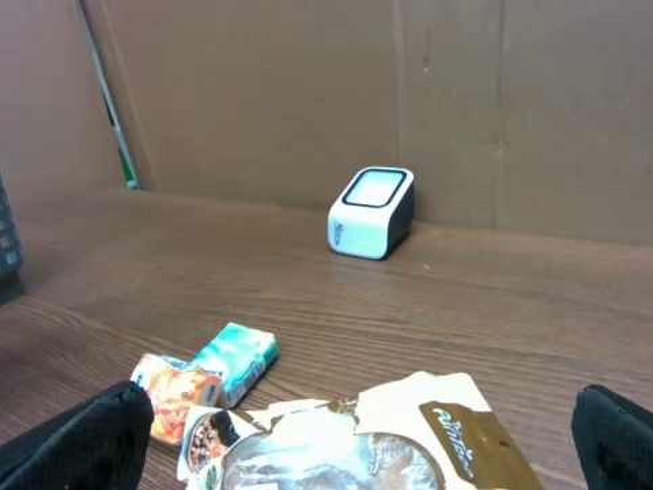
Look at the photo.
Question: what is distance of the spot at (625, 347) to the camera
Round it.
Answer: 0.36 m

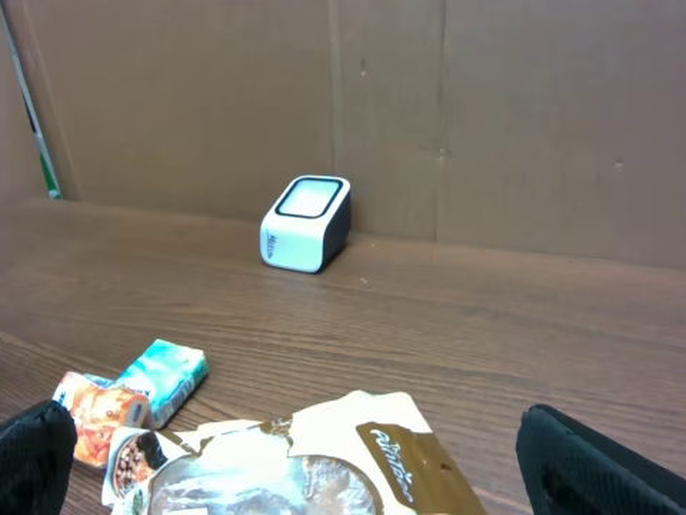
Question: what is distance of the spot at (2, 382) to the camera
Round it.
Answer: 0.40 m

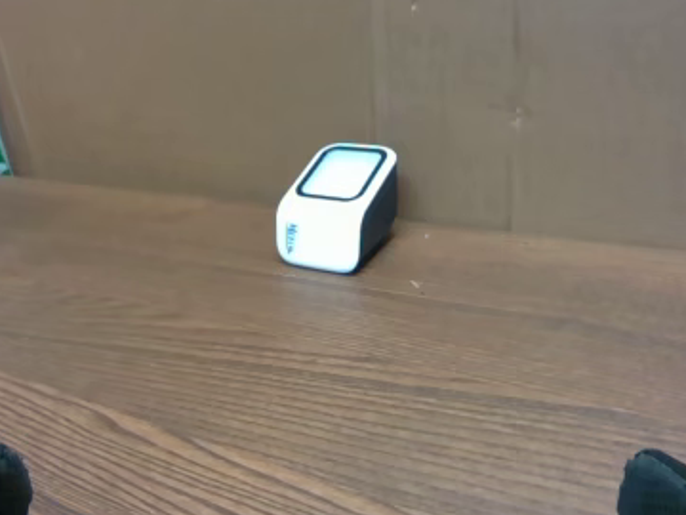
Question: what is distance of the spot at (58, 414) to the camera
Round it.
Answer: 0.41 m

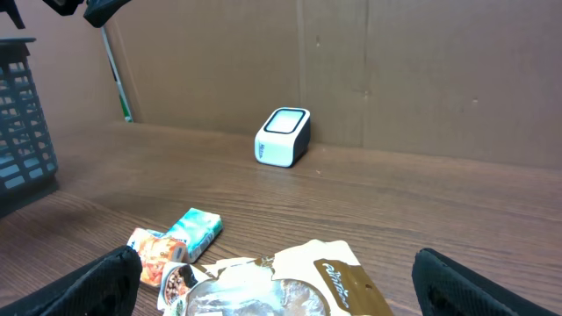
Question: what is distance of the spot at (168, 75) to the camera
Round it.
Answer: 0.85 m

